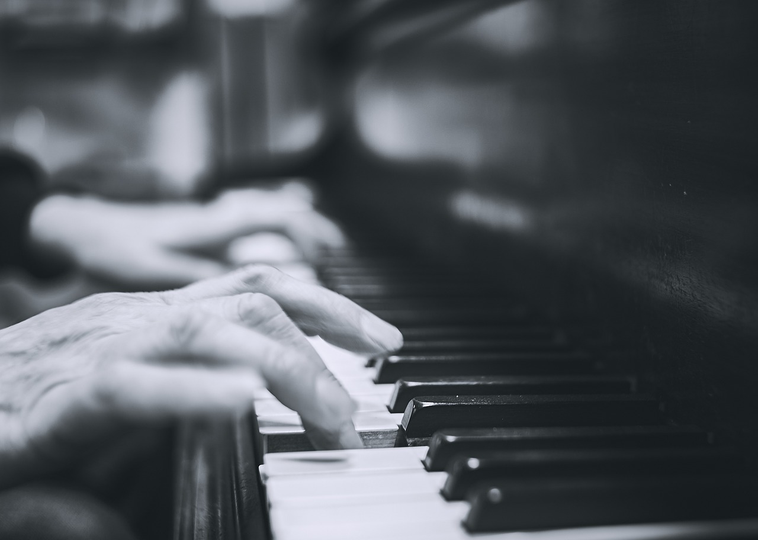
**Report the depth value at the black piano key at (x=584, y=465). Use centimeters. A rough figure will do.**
The camera is 33 cm from the black piano key at (x=584, y=465).

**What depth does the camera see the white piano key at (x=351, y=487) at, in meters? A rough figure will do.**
Roughly 0.33 m.

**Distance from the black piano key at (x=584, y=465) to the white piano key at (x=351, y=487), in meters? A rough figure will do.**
My estimate is 0.07 m.

